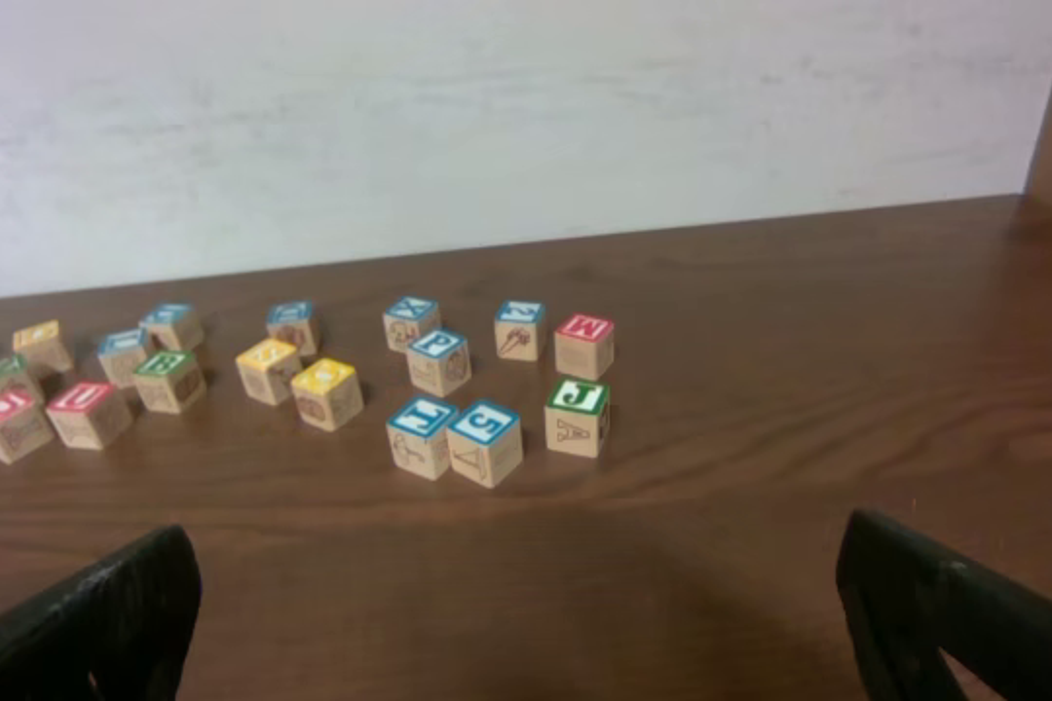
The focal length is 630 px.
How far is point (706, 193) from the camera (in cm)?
60.4
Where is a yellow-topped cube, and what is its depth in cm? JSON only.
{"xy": [326, 390], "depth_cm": 37.7}
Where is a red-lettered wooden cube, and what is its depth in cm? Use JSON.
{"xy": [88, 411], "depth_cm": 38.0}
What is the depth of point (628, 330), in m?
0.464
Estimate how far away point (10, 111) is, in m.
0.525
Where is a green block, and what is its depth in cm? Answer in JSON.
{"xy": [581, 398], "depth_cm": 35.0}
